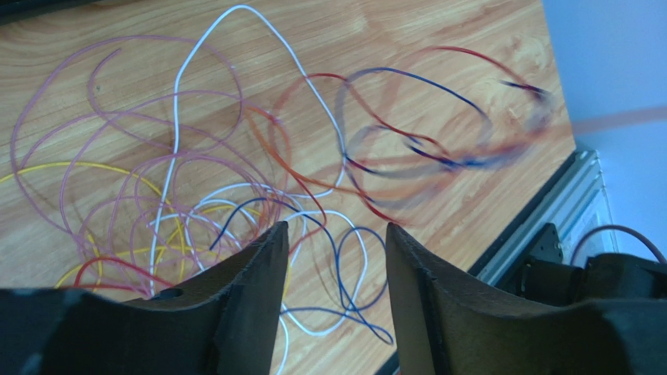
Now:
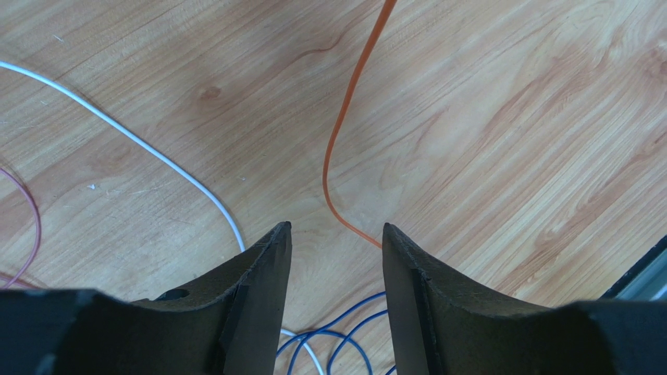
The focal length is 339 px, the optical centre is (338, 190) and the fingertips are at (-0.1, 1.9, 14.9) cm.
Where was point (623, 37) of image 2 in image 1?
[495, 102]
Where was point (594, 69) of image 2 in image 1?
[485, 114]
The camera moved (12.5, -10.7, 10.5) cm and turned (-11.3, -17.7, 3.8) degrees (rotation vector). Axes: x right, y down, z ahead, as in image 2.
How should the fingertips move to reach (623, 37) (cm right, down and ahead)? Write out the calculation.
In image 1: (495, 102)
Lens distortion: small
With the camera's turn undone = (495, 102) rotated by (11.3, 17.7, -3.8) degrees = (662, -26)
Parallax in y = -26 - 37 = -63 px
Pixels from centre = -26 - 190 = -216 px
Depth = (focal length * move down - pixels from centre * move ahead) / parallax = (339 * (-10.7) - (-216) * 10.5) / (-63) = (-3627.3 - (-2268)) / (-63) = -1359.3 / (-63) = 21.6 cm
Right of the camera ~ 18.4 cm
Down from the camera ~ -9.9 cm
From the fingertips = (right, down, depth) - fingertips = (18.4, -9.9, 21.6) - (-0.1, 1.9, 14.9) = (18.5, -11.8, 6.7) cm
If I closed now, would that point be between the fingertips? no
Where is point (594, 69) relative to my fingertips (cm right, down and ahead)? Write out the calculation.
In image 1: (485, 114)
Lens distortion: small
With the camera's turn undone = (485, 114) rotated by (11.3, 17.7, -3.8) degrees = (645, -5)
Parallax in y = -5 - 69 = -74 px
Pixels from centre = -5 - 190 = -195 px
Depth = (focal length * move down - pixels from centre * move ahead) / parallax = (339 * (-10.7) - (-195) * 10.5) / (-74) = (-3627.3 - (-2047.5)) / (-74) = -1579.8 / (-74) = 21.3 cm
Right of the camera ~ 16.3 cm
Down from the camera ~ -7.8 cm
From the fingertips = (right, down, depth) - fingertips = (16.3, -7.8, 21.3) - (-0.1, 1.9, 14.9) = (16.4, -9.7, 6.4) cm
If I closed now, would that point be between the fingertips? no
